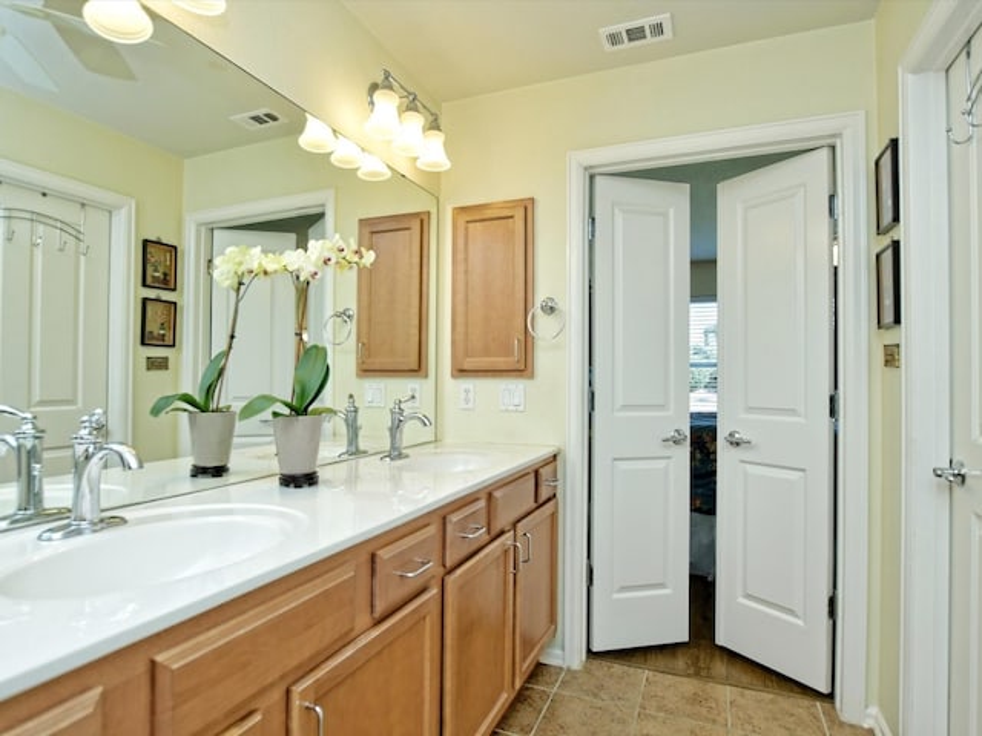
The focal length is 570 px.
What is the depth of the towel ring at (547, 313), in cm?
240.4
